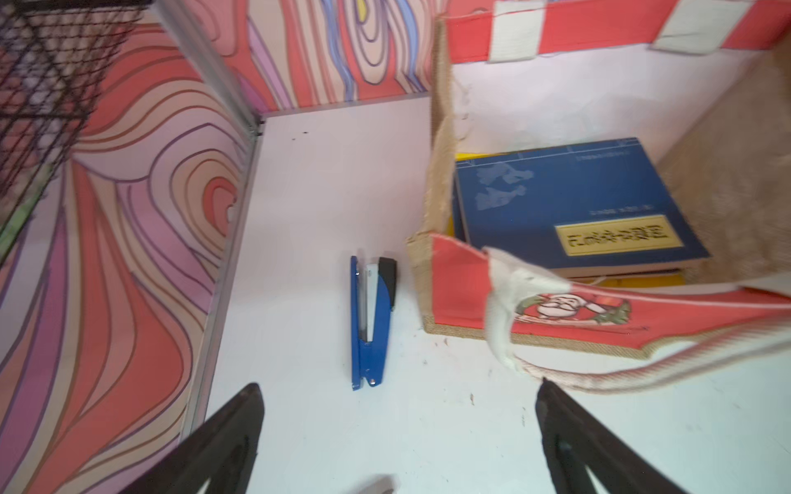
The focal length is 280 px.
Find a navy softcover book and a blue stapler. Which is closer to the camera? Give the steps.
Navy softcover book: pixel (575, 206), depth ≈ 25.6 cm
Blue stapler: pixel (375, 285), depth ≈ 35.8 cm
Depths: 25.6 < 35.8
Answer: navy softcover book
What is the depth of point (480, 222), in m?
0.263
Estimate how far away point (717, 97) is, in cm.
22.3
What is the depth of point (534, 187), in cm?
27.1
